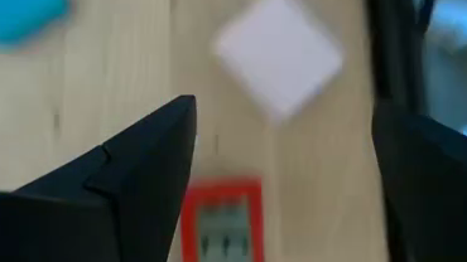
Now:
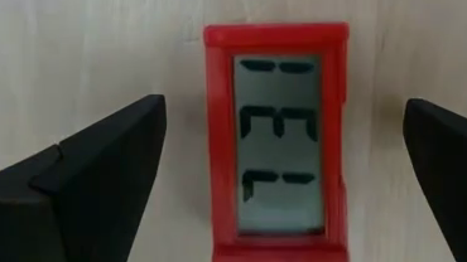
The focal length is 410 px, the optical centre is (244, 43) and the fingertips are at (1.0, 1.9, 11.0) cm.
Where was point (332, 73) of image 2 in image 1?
[255, 207]
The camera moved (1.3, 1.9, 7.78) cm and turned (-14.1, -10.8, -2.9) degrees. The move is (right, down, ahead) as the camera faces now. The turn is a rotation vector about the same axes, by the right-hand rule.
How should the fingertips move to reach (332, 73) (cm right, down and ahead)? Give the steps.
Match in image 1: (255, 207)
Lens distortion: small
With the camera's turn undone = (255, 207) rotated by (14.1, 10.8, 2.9) degrees = (325, 103)
Parallax in y = 103 − 73 = 30 px
Pixels from centre = 103 − 43 = 60 px
Depth = (focal length × move down − pixels from centre × move ahead) ÷ parallax = (410 × 1.9 − 60 × 7.78) ÷ 30 = (779 − 466.8) ÷ 30 = 312.2 ÷ 30 = 10.4 cm
Right of the camera = (x − centre x) × depth ÷ focal length = (332 − 244) × 10.4 ÷ 410 = 2.2 cm
Down from the camera = (y − centre y) × depth ÷ focal length = (73 − 43) × 10.4 ÷ 410 = 0.8 cm
Offset = (right, down, depth) − fingertips = (2.2, 0.8, 10.4) − (1.0, 1.9, 11.0) = (1.2, -1.1, -0.6) cm
Between the fingers? maybe
